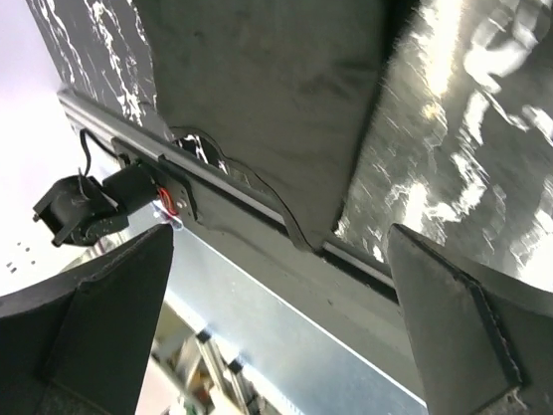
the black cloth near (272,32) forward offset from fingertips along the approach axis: 17.6 cm.
